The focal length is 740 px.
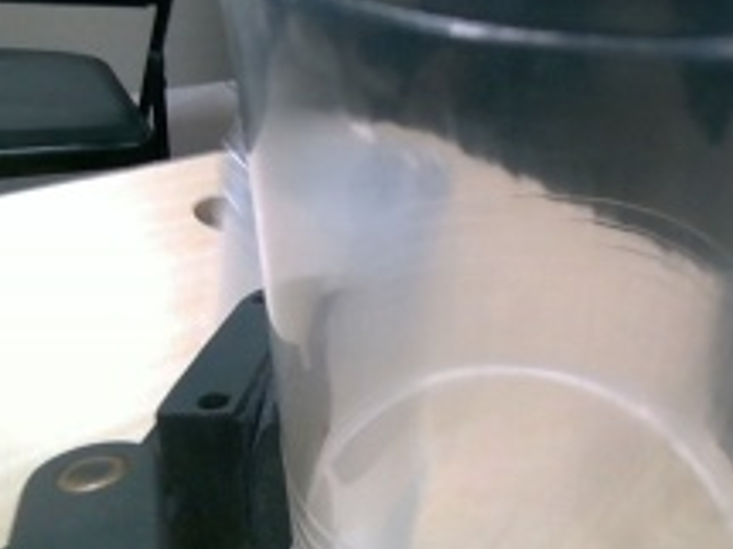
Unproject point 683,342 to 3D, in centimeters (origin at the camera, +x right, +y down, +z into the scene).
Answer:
(2.5, 0.5, 5.7)

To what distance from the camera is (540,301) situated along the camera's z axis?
5.6 cm

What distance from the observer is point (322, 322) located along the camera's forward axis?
6.7cm

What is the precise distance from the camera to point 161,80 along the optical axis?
1205mm

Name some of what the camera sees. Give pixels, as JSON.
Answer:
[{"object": "clear cup", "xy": [560, 298]}]

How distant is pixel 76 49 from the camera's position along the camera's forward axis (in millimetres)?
1481

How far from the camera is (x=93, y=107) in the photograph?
1193 millimetres

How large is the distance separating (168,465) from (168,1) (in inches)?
44.33

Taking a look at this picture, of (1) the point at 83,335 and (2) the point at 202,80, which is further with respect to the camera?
(2) the point at 202,80

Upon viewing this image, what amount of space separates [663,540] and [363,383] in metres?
0.032

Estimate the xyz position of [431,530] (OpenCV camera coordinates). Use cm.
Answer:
(0.6, 2.4, 7.0)

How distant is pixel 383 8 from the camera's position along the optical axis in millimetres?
49

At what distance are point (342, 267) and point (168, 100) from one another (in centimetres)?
184.4

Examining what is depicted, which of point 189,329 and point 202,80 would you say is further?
point 202,80

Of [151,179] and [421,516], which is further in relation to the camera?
[151,179]

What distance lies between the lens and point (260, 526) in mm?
79

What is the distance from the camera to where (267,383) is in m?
0.083

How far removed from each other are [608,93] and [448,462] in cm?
3.5
